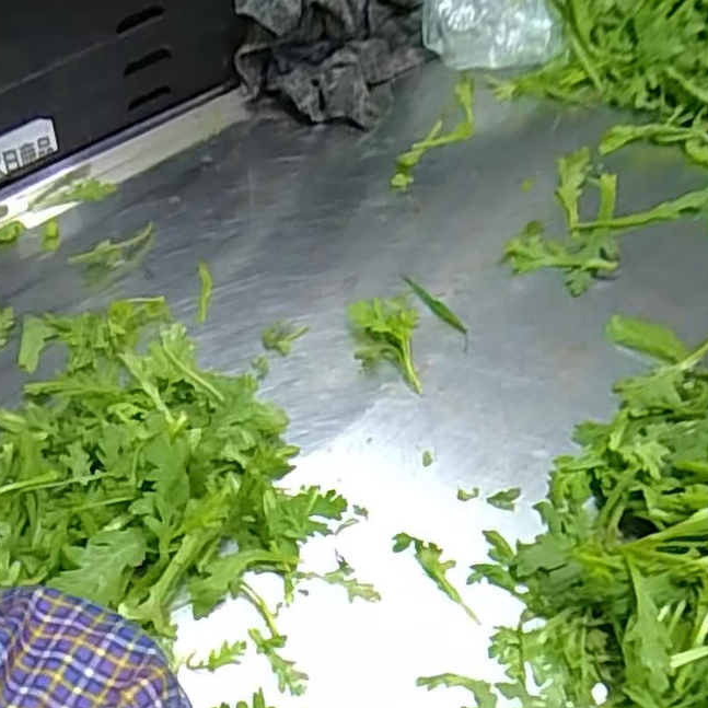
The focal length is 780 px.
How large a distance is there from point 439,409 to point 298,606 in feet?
0.609

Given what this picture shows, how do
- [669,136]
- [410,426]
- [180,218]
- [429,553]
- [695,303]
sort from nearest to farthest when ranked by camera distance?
[429,553] < [410,426] < [695,303] < [180,218] < [669,136]

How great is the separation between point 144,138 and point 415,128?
0.260 m

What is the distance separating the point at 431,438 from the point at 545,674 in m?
0.179

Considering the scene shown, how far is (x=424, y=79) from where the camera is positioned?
0.854 metres

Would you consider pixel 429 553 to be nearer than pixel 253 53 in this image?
Yes

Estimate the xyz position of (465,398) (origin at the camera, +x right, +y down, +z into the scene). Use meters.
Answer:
(0.079, 0.036, 0.593)

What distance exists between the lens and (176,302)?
0.644 m

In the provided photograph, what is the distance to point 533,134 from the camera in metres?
0.830

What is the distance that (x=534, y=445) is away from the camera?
0.568 metres

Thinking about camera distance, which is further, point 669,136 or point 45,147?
point 669,136

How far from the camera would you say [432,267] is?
2.243 feet

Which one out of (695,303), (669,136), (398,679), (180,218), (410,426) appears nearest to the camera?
(398,679)

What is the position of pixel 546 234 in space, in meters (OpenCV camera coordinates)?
(0.154, -0.093, 0.703)

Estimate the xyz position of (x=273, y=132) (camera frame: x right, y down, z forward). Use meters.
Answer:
(-0.084, -0.212, 0.803)

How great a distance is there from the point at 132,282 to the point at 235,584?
0.306 m

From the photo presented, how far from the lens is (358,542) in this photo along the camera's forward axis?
51.0 cm

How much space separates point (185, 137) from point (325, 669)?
554 millimetres

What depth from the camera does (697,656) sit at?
16.56 inches

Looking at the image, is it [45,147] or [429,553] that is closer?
[429,553]

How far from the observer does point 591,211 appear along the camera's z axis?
2.393 feet

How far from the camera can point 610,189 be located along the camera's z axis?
0.749m

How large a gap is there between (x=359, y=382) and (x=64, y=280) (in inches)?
11.10
